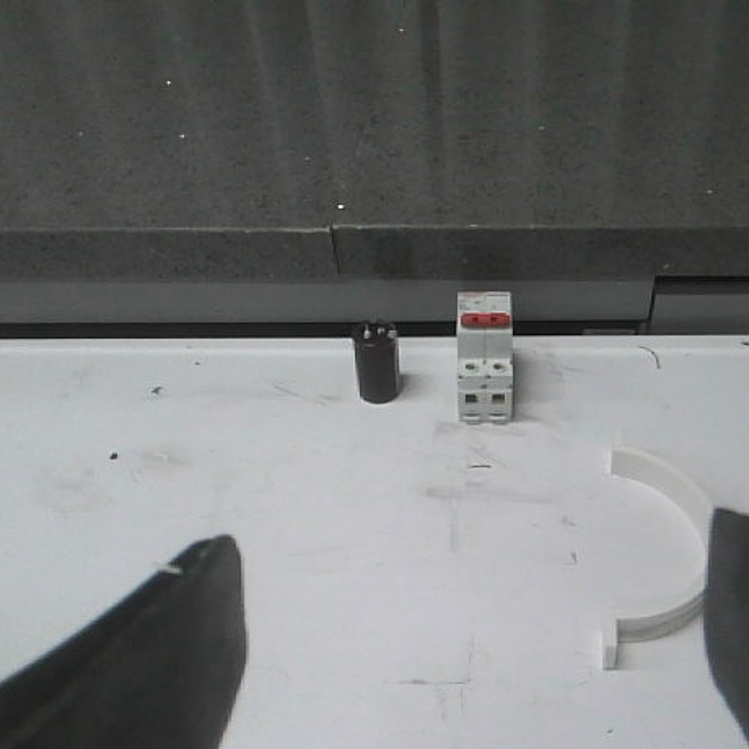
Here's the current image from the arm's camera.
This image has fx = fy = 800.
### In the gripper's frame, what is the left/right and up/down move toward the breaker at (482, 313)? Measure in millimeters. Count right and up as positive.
5, -72

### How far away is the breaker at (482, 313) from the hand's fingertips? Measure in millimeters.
394

